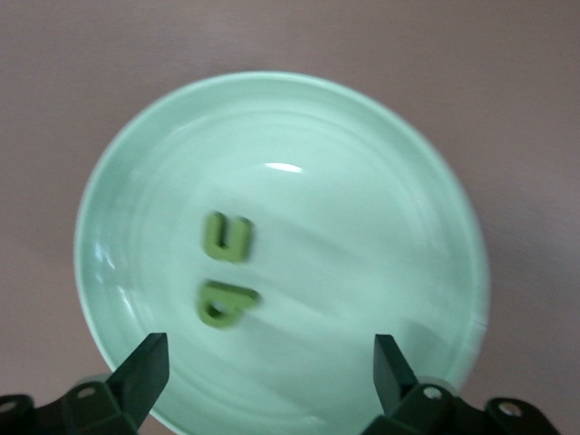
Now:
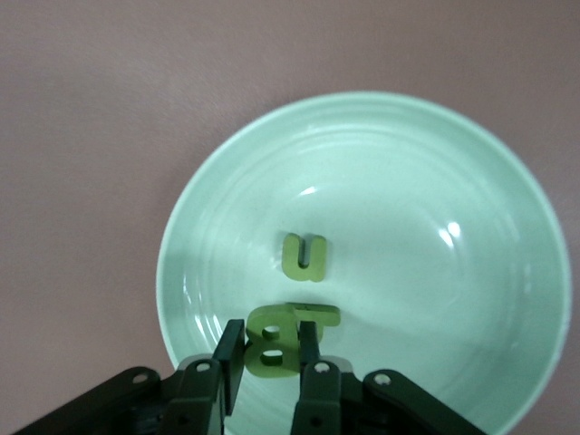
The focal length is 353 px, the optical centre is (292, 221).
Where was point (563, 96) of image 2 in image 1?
[518, 101]
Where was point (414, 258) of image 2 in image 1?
[338, 253]
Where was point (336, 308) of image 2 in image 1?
[255, 292]
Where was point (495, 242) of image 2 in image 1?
[421, 248]
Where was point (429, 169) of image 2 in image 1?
[361, 162]
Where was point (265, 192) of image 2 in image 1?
[194, 167]
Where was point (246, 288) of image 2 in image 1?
[171, 260]
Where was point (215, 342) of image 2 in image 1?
[136, 307]
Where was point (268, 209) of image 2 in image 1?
[197, 184]
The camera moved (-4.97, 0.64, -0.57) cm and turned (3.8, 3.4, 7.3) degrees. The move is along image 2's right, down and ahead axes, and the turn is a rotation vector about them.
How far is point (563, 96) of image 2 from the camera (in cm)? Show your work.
Match in image 1: (518, 101)
Lens distortion: small
Corrected for the turn = (518, 101) rotated by (-3.8, -3.4, -7.3) degrees = (471, 105)
Shift in x = 471 - 563 = -92 px
Pixels from centre = 471 - 292 = 179 px
Depth = (focal length * move right - pixels from centre * move ahead) / shift = (353 * (-4.97) - 179 * (-0.57)) / (-92) = (-1754.41 - (-102.03)) / (-92) = -1652.38 / (-92) = 18.0 cm
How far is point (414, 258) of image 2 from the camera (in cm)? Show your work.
Match in image 1: (338, 253)
Lens distortion: small
Corrected for the turn = (338, 253) rotated by (-3.8, -3.4, -7.3) degrees = (322, 272)
Shift in x = 322 - 414 = -92 px
Pixels from centre = 322 - 292 = 30 px
Depth = (focal length * move right - pixels from centre * move ahead) / shift = (353 * (-4.97) - 30 * (-0.57)) / (-92) = (-1754.41 - (-17.1)) / (-92) = -1737.31 / (-92) = 18.9 cm
